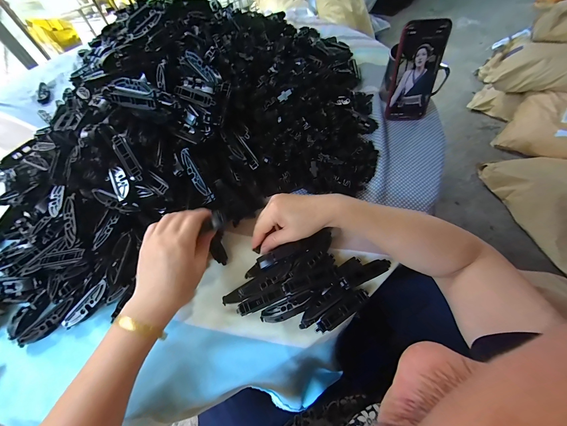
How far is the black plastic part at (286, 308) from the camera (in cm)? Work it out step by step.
Edge pixels: (260, 319), (318, 293)
Physical size parallel to the image plane ≈ 8.0 cm
Size in the image = √((318 - 260)² + (319 - 293)²) = 64 px
Focal length ≈ 240 px
Depth = focal length × physical size / size in the image = 240 × 8.0 / 64 = 30.0 cm
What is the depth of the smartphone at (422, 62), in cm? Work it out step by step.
Edge pixels: (432, 18), (411, 120)
Physical size parallel to the image plane ≈ 18.7 cm
Size in the image = √((432 - 411)² + (120 - 18)²) = 104 px
Depth = focal length × physical size / size in the image = 240 × 18.7 / 104 = 43.2 cm
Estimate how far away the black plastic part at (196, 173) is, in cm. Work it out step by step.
Edge pixels: (182, 149), (210, 202)
Physical size parallel to the image plane ≈ 8.8 cm
Size in the image = √((210 - 182)² + (202 - 149)²) = 60 px
Depth = focal length × physical size / size in the image = 240 × 8.8 / 60 = 35.2 cm
